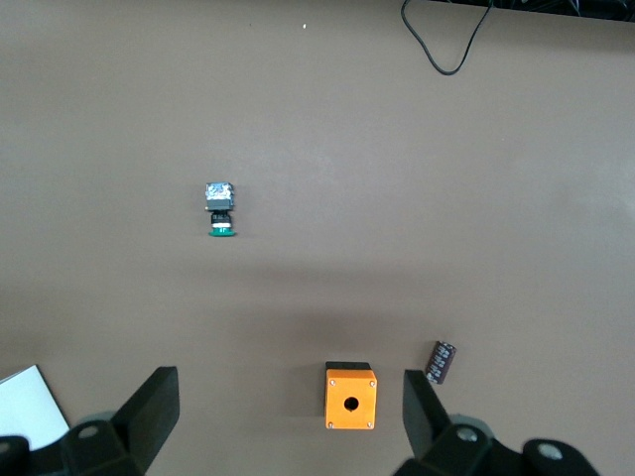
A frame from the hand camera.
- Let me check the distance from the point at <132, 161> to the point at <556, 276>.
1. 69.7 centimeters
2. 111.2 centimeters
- 1.
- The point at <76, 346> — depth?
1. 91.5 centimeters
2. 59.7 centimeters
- 2.
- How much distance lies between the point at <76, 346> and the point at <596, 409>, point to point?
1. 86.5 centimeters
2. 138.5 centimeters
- 1.
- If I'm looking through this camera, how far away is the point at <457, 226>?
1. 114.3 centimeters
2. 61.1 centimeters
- 2.
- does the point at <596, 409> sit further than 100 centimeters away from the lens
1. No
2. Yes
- 1.
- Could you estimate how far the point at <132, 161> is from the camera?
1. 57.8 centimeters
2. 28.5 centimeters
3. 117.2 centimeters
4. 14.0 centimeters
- 1.
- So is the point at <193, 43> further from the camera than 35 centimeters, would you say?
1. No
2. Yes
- 2.
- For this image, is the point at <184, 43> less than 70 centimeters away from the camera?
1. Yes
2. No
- 1.
